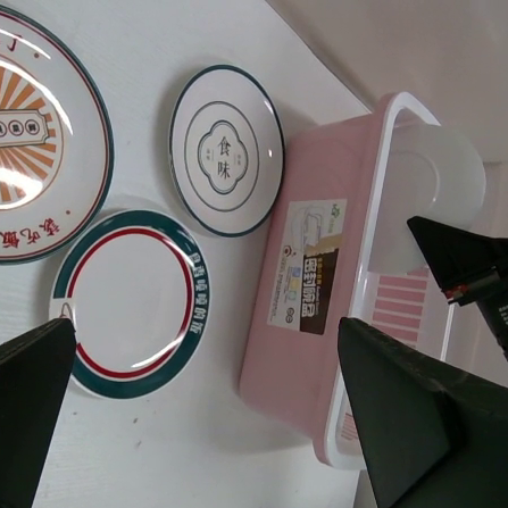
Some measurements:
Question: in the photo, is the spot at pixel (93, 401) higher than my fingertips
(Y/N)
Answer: N.

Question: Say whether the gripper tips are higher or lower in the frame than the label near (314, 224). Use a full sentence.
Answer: In the frame, the gripper tips appear lower than the label near (314, 224).

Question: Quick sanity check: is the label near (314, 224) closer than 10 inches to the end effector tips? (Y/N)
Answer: N

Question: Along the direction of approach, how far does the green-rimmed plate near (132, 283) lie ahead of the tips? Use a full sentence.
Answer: Depth-wise, along the approach, the green-rimmed plate near (132, 283) lies in front of the fingers by 18.0 centimetres.

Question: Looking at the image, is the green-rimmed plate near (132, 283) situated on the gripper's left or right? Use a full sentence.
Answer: Relative to the end effector, the green-rimmed plate near (132, 283) falls on the left.

